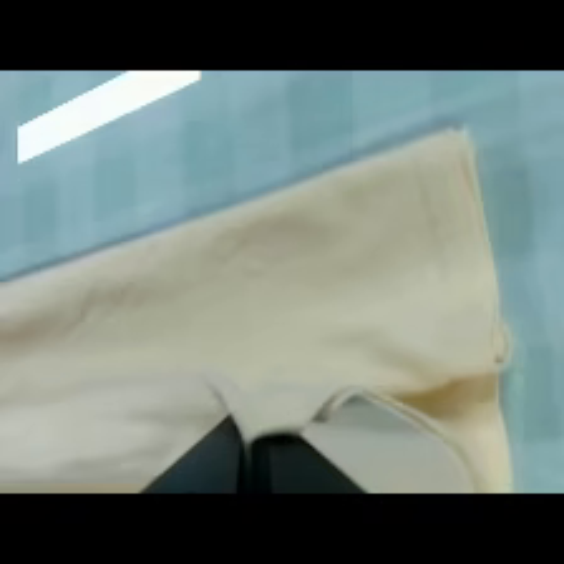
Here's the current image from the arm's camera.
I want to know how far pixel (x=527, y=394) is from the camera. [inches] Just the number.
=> 9.8
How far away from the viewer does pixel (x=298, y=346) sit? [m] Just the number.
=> 0.307
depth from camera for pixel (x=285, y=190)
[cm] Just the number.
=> 31.5
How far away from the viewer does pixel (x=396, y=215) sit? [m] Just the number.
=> 0.282
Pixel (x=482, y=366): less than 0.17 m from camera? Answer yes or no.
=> No.
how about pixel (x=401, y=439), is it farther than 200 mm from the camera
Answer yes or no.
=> Yes.
